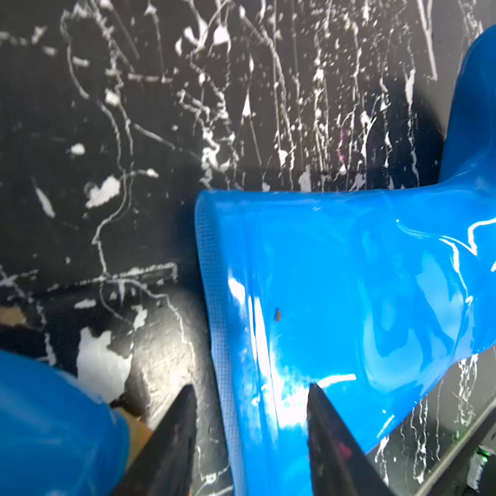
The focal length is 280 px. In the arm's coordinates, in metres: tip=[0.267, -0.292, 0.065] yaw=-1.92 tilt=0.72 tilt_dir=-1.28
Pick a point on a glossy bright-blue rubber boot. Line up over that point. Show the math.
Glossy bright-blue rubber boot: at (362, 288)
Spot straight below the gripper: (192, 346)
Error right in the picture ~ 0.078 m
Error up in the picture ~ 0.024 m
Picture right, in the arm's axes = (cos(yaw), sin(yaw)) = (cos(-1.92), sin(-1.92)) = (-0.342, -0.940)
Picture up, in the arm's axes = (-sin(yaw), cos(yaw)) = (0.940, -0.342)
Move = error right * picture right + error up * picture up = 0.078 * (-0.342, -0.940) + 0.024 * (0.940, -0.342) = (-0.004, -0.082) m
Goal = tip + move = (0.267, -0.292) + (-0.004, -0.082) = (0.263, -0.374) m
Length of the move = sqrt((-0.004)**2 + (-0.082)**2) = 0.082 m
Lined up before the move (within 0.02 m)? 0.082 >= 0.02, so no
